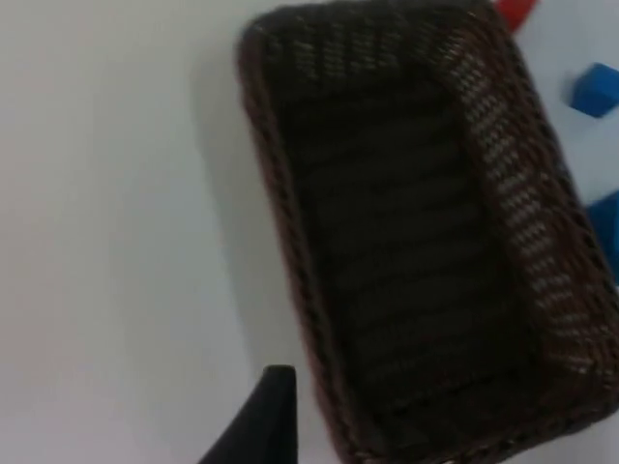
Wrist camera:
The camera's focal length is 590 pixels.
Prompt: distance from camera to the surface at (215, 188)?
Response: 16.0 inches.

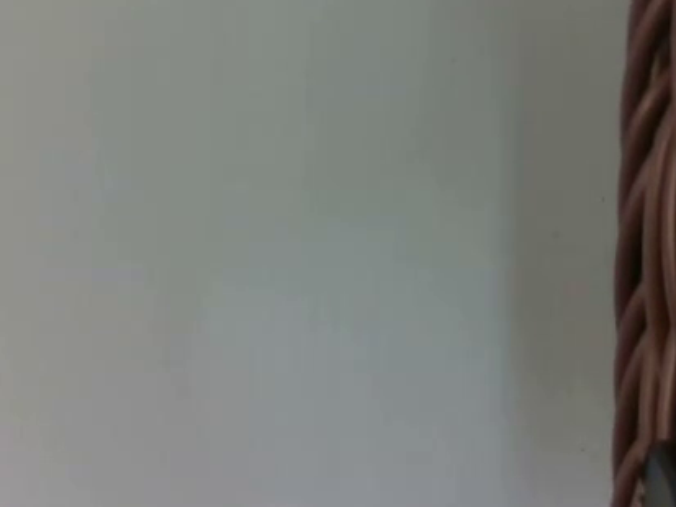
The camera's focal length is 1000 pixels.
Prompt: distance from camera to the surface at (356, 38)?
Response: 9.8 inches.

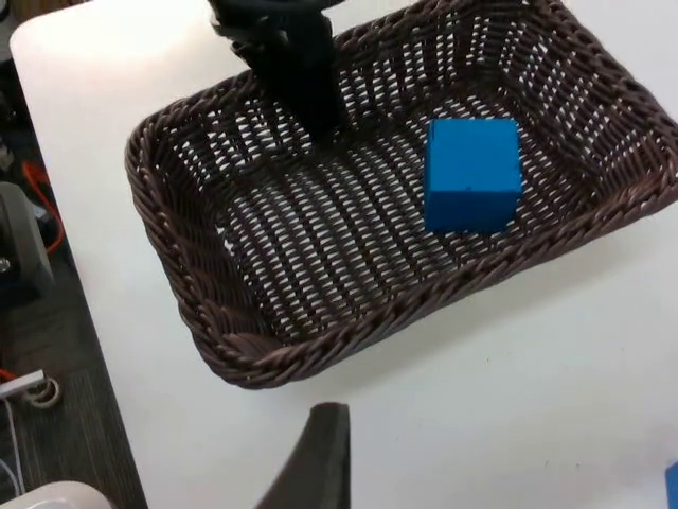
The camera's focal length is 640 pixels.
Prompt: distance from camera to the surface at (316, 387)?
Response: 19.2 inches.

